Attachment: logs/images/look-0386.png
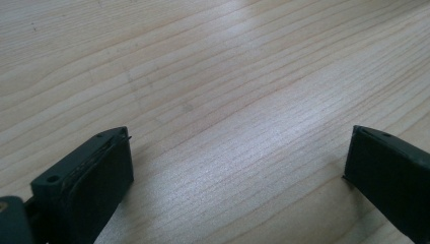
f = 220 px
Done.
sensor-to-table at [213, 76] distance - 121 mm.
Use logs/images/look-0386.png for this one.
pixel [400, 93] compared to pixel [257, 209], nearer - Pixel [257, 209].
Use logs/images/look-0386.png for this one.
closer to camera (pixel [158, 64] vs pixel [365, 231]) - Pixel [365, 231].
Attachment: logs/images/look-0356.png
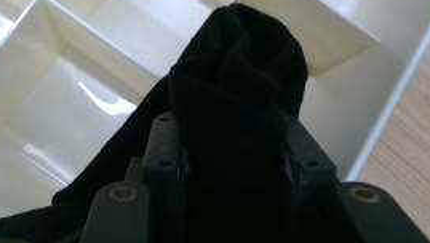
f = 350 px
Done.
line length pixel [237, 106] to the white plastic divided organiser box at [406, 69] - 63 mm.
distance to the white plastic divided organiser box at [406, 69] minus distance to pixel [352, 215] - 46 mm.
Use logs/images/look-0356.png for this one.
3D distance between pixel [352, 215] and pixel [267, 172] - 22 mm.
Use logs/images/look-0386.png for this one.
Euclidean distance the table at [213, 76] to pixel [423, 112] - 107 mm.
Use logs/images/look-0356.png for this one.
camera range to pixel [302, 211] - 75 mm.
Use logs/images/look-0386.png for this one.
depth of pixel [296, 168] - 98 mm.
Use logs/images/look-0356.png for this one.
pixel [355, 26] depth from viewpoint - 140 mm.
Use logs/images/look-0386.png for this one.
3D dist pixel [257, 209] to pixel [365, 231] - 43 mm.
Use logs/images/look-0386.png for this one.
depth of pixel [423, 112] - 109 mm.
